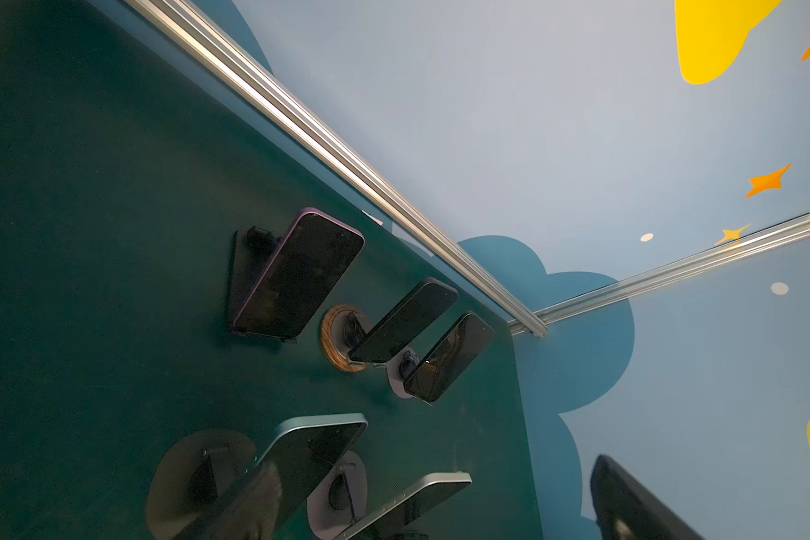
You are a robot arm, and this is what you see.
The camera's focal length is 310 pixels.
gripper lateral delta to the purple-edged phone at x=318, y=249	10.9 centimeters left
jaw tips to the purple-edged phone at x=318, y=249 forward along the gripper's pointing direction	22.0 centimeters
